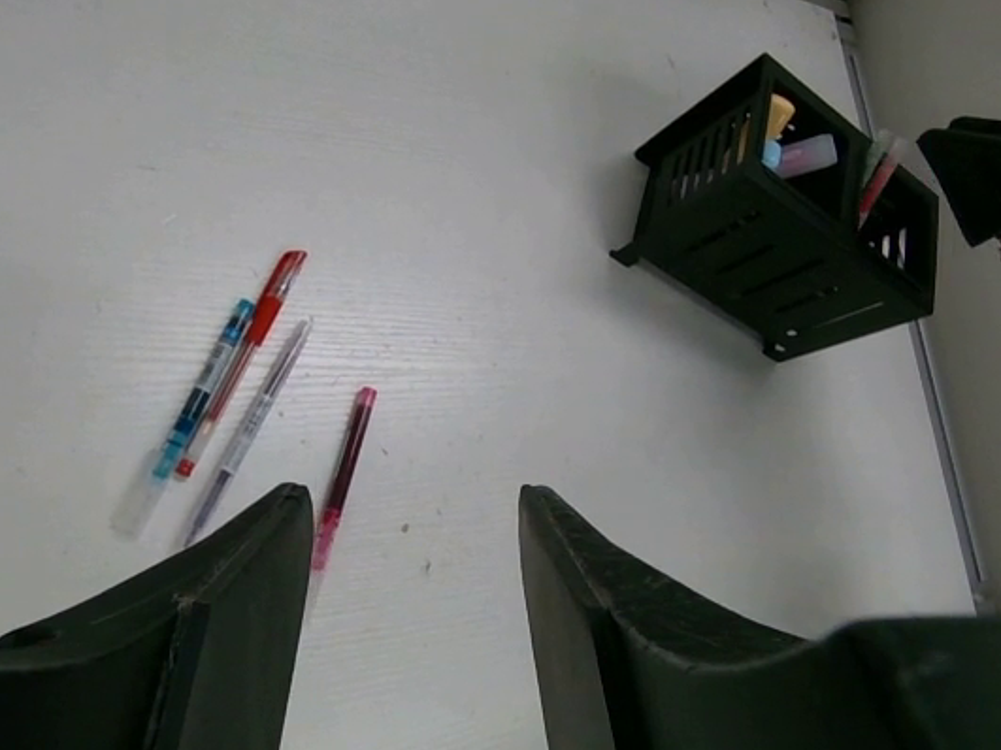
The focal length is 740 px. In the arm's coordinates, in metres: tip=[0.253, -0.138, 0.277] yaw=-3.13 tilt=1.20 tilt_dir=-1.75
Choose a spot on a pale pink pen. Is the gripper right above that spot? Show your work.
Pale pink pen: at (330, 519)
Going straight down, the gripper lands at: (202, 572)
Gap right in the picture: about 0.066 m
Gap up in the picture: about 0.031 m
Picture right, in the arm's axes = (cos(yaw), sin(yaw)) = (cos(-3.13), sin(-3.13)) = (-1.000, -0.012)
Picture up, in the arm's axes = (-sin(yaw), cos(yaw)) = (0.012, -1.000)
Move = gap right * picture right + gap up * picture up = 0.066 * (-1.000, -0.012) + 0.031 * (0.012, -1.000) = (-0.066, -0.032) m
Goal = tip + move = (0.253, -0.138) + (-0.066, -0.032) = (0.187, -0.170) m
Length of the move = sqrt((-0.066)^2 + (-0.032)^2) = 0.073 m
Lined up (within 0.02 m)? 0.073 >= 0.02, so no
